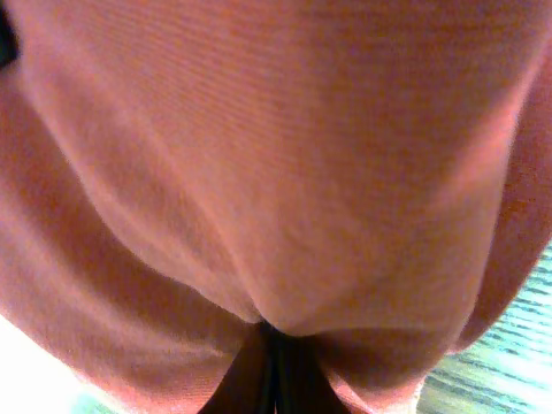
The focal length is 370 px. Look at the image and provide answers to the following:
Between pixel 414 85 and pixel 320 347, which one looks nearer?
pixel 414 85

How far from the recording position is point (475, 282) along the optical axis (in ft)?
0.25

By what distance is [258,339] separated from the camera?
3.19 inches

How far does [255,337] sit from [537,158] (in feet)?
0.21

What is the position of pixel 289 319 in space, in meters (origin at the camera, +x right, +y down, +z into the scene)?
(0.003, 0.025, 0.083)

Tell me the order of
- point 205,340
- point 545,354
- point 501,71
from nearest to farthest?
point 501,71, point 545,354, point 205,340

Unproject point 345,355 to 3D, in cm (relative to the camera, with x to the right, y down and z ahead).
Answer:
(1.6, 3.5, 8.6)

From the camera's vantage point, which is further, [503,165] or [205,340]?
[205,340]

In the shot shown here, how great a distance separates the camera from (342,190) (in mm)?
70

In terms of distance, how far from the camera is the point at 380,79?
61mm

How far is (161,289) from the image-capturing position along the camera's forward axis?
11.1cm

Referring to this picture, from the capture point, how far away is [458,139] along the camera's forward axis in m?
0.06

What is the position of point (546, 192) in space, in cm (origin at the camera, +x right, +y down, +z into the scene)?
(4.8, -0.3, 6.6)

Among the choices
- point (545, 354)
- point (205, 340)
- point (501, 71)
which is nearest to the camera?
point (501, 71)

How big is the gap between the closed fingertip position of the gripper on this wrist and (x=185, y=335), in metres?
0.03

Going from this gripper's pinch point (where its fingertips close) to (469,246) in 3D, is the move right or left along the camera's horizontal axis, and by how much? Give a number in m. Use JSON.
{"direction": "right", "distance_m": 0.038}

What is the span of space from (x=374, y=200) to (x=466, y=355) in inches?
1.92

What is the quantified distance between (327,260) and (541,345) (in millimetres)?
50

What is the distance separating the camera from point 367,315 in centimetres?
8.0

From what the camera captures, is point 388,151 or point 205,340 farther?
point 205,340

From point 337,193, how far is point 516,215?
0.111 ft

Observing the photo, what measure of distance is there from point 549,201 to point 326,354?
55 mm

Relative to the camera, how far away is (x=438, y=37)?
5.7 cm

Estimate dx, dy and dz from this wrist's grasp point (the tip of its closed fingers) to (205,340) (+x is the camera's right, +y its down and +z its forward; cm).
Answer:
(-2.0, 0.3, 1.1)

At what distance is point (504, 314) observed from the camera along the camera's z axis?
0.08 m

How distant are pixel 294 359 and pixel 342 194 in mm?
32
